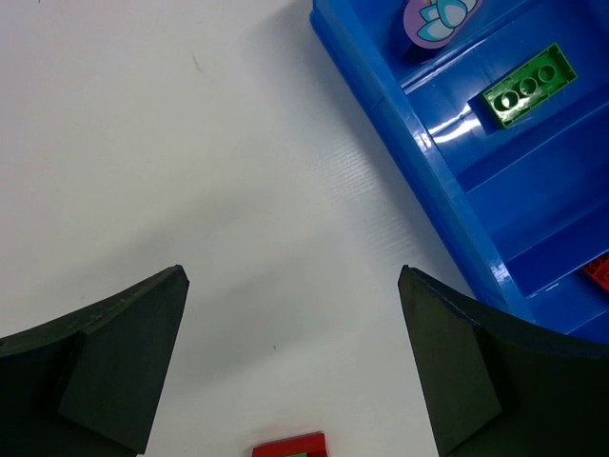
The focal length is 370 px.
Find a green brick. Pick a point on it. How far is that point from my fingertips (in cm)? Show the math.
Where the fingertips would meet: at (291, 275), depth ≈ 14.9 cm
Green brick: at (546, 73), depth ≈ 27.5 cm
Ahead = object depth - fingertip depth = 27.5 - 14.9 = 12.6 cm
Right of the fingertips ≈ 18.4 cm
Down from the fingertips ≈ -13.4 cm
Straight-line distance = sqrt(ahead^2 + right^2 + down^2) = sqrt(12.6^2 + 18.4^2 + (-13.4)^2) = 26.0 cm
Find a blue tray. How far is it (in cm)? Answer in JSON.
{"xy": [515, 197], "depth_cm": 29.5}
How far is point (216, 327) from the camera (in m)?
0.310
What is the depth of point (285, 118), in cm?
29.1
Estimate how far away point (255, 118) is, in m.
0.291
